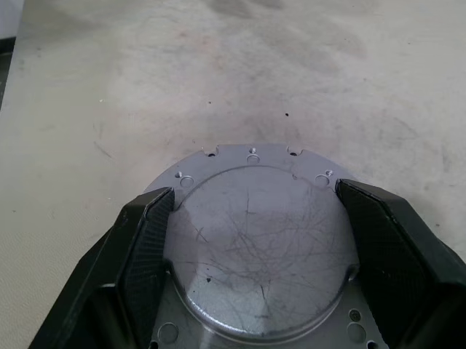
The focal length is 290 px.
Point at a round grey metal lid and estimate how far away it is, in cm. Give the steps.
Pixel: (259, 251)
Endpoints: (164, 250), (351, 235)
Size in the image = sqrt((351 - 164)^2 + (250 - 235)^2) = 188 px
Real size ≈ 5.9 cm
Depth = focal length * real size / size in the image = 290 * 5.9 / 188 = 9.1 cm
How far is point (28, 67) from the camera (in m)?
0.186
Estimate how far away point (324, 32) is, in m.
0.208
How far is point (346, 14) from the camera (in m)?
0.221
